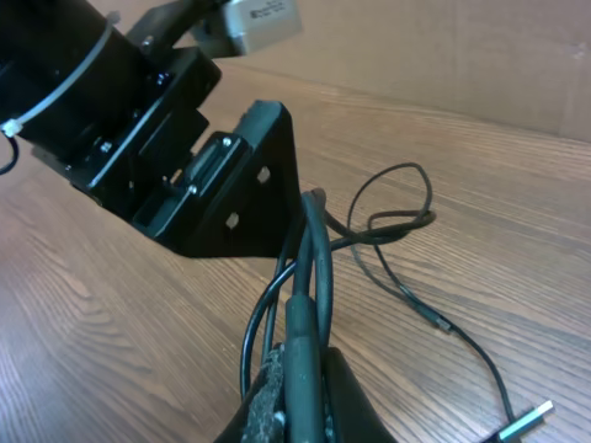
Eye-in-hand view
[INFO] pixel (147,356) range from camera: 0.486 m
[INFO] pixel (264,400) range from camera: 0.068 m
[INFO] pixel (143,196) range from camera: 0.142 m
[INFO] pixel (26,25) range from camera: 0.126 m
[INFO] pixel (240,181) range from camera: 0.141 m
